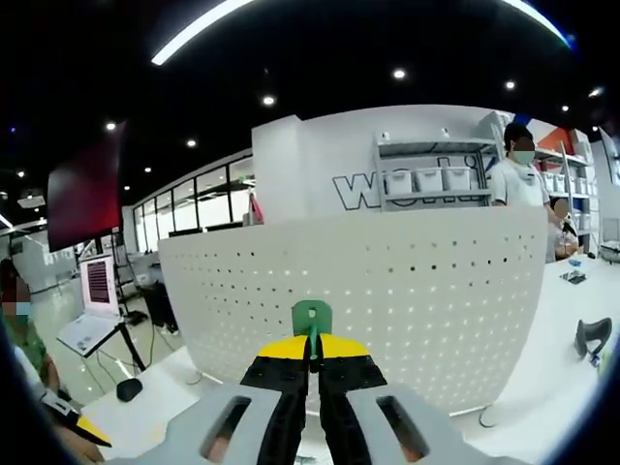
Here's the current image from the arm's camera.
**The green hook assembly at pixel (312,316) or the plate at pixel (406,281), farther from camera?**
the plate

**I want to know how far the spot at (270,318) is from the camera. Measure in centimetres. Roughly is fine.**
Close to 29cm.

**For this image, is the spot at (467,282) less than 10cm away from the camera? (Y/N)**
N

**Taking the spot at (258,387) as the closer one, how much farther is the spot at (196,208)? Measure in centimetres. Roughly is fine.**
The spot at (196,208) sits 399cm further back.

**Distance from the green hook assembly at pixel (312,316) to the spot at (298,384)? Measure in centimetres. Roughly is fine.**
It comes to 6cm.

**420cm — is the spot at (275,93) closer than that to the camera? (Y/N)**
Y

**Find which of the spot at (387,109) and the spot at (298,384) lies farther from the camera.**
I think the spot at (387,109).

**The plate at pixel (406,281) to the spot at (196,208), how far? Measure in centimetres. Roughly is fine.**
Close to 478cm.

